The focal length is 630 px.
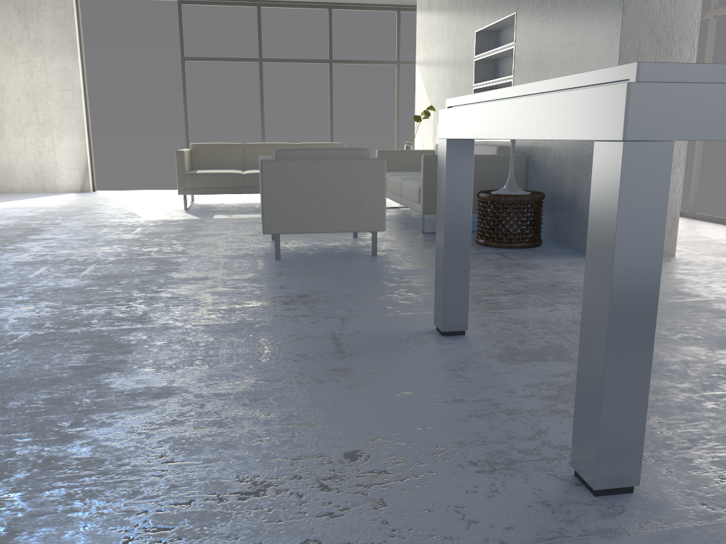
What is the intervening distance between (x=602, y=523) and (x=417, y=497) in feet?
1.17

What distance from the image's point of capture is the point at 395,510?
4.09ft

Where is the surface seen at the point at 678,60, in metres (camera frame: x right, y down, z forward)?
(1.82, -1.22, 3.61)

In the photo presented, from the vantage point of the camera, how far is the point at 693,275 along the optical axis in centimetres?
333

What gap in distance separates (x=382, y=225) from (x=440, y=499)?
8.75ft

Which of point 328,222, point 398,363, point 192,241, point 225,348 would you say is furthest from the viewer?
point 192,241

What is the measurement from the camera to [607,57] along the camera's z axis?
12.0 ft

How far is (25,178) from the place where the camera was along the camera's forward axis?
8222 millimetres

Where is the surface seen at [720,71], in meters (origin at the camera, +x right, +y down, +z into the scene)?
(0.65, -0.37, 1.15)

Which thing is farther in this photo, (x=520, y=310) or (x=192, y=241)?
(x=192, y=241)

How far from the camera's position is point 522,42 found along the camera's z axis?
15.8 feet

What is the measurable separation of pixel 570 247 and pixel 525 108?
2831 millimetres

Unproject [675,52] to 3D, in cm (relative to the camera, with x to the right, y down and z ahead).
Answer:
(179, -126, 360)

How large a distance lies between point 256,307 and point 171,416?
1.08m

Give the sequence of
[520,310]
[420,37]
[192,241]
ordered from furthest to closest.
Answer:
[420,37] > [192,241] > [520,310]

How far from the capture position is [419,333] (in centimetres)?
236

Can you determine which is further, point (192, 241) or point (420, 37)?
point (420, 37)

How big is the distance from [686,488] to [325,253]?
9.37 ft

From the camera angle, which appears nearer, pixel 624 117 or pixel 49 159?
pixel 624 117

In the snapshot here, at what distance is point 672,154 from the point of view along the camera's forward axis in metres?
1.15

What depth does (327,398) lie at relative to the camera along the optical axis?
1.78 m

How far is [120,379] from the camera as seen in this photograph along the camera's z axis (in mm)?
1921

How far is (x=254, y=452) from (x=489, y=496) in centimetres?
55
